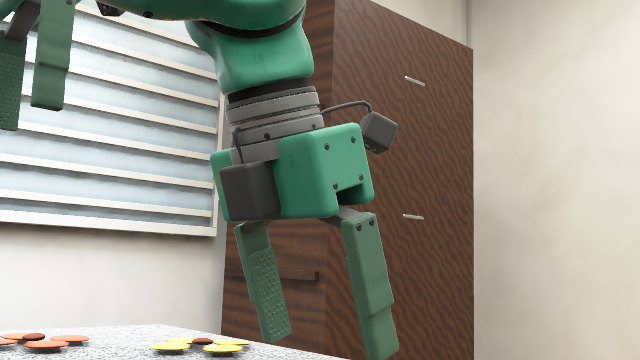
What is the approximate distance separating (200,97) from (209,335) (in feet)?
4.796

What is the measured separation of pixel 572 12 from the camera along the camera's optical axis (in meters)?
3.257

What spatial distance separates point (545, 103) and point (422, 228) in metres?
1.556

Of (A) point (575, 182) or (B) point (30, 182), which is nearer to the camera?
(B) point (30, 182)

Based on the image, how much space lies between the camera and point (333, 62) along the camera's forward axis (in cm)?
192.4

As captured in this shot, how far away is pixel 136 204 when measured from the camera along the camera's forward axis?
6.925 feet

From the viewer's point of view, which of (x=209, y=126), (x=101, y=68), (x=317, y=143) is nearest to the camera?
(x=317, y=143)

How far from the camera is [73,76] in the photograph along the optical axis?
6.628ft

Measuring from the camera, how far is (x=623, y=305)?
2.882 m

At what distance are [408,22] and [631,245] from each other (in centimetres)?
162.4

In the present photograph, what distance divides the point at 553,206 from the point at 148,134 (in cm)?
214.7

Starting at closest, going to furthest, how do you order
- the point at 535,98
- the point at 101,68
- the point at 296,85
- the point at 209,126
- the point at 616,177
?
the point at 296,85 < the point at 101,68 < the point at 209,126 < the point at 616,177 < the point at 535,98

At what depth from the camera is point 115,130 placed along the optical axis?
82.88 inches

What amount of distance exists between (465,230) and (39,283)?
60.35 inches

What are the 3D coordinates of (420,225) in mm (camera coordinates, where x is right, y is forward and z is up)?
(361, 2158, -163)

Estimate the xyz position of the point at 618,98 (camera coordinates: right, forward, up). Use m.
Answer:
(1.501, 3.020, 0.410)

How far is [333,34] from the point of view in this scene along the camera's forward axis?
193.7 cm

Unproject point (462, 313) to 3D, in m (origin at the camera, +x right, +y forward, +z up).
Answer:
(0.543, 2.288, -0.508)

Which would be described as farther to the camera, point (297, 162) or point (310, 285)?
point (310, 285)

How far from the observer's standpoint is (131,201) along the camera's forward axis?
6.967 feet

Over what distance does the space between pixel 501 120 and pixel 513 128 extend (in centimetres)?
9.6

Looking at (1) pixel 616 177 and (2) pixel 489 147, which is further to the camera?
(2) pixel 489 147

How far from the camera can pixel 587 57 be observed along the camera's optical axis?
3.164m
